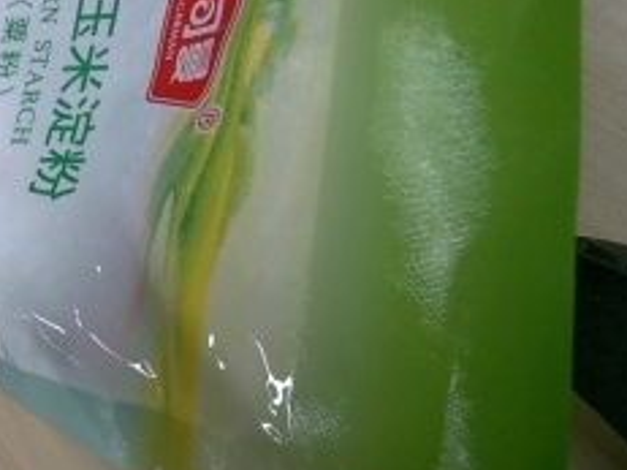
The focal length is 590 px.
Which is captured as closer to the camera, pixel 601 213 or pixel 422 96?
pixel 422 96

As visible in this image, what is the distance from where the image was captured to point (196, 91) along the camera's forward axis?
4.05 inches

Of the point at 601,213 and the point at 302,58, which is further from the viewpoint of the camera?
the point at 601,213

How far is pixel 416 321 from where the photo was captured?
0.240ft

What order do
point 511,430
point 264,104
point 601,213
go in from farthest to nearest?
point 601,213 > point 264,104 > point 511,430

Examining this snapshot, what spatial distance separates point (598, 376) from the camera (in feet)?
0.301

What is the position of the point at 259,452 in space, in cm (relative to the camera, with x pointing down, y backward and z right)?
(2.8, -7.7, -0.7)

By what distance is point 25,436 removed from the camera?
164 millimetres

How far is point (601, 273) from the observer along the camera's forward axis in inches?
3.49

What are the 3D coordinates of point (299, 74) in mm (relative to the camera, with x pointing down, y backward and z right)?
(-24, -88, -2)

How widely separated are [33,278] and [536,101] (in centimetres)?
8.9

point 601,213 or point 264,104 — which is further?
point 601,213

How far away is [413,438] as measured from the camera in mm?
71

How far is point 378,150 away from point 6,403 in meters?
0.150

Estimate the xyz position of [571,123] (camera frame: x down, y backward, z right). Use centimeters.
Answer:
(-1.3, -7.6, 3.0)

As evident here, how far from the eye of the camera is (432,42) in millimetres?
81

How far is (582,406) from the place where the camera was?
0.118m

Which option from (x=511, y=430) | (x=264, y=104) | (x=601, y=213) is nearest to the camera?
(x=511, y=430)

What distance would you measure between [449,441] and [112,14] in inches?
4.07

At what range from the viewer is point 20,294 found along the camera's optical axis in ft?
0.349

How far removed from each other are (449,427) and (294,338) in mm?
21

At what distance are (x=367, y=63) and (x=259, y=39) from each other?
0.073ft

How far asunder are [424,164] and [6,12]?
10.7cm
